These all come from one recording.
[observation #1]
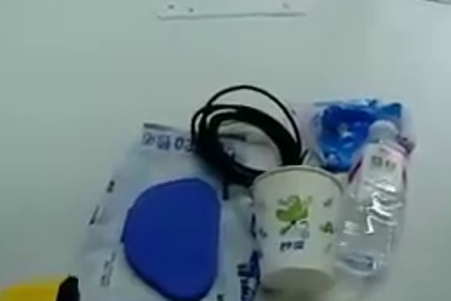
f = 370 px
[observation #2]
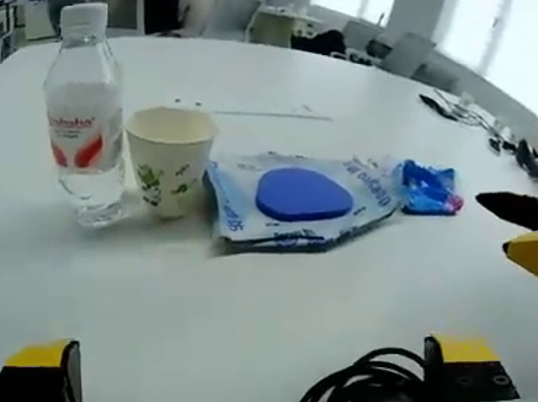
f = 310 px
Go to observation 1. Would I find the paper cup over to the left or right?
right

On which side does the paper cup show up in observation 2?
left

